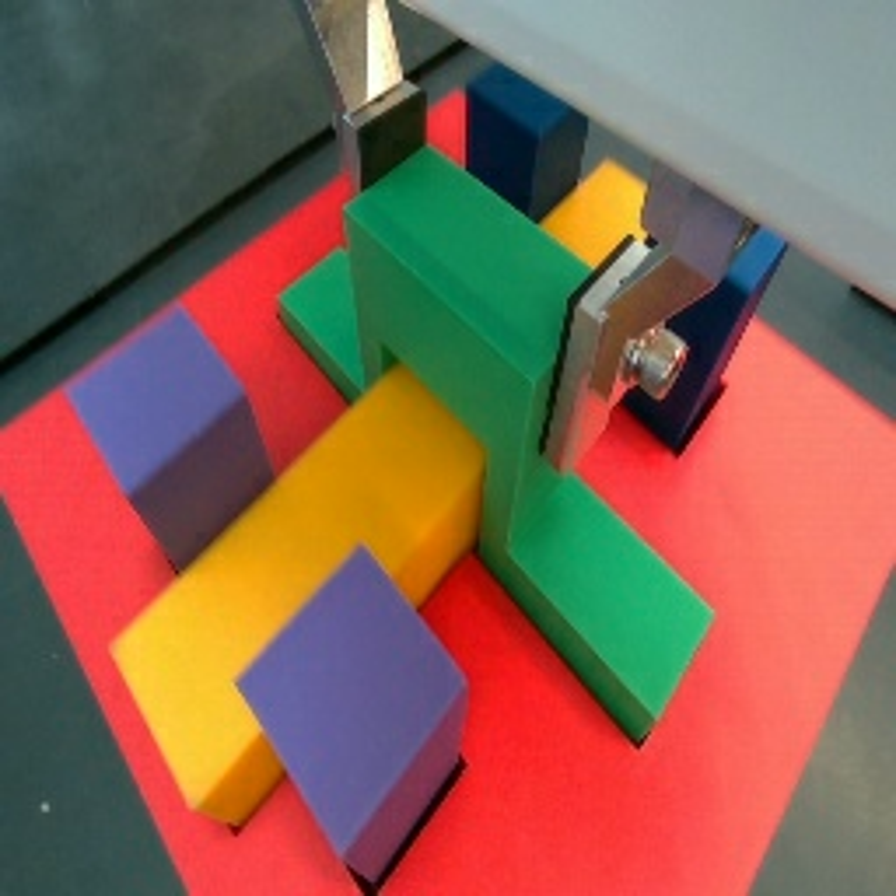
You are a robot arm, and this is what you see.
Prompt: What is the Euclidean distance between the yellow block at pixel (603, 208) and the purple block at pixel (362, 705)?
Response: 15.6 cm

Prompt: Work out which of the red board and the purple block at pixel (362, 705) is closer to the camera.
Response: the purple block

